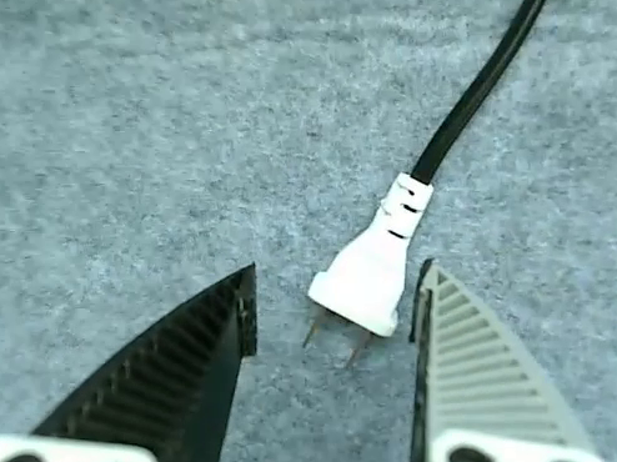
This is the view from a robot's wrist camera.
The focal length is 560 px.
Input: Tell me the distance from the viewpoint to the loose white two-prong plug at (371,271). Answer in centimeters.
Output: 17.6
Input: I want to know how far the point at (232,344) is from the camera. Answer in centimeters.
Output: 12.6
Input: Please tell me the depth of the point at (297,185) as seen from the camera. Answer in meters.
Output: 0.187
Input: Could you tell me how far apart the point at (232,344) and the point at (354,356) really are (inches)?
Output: 2.9
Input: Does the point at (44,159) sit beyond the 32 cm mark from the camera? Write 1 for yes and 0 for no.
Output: 0
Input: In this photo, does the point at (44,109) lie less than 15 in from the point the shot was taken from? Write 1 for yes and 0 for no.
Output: 1
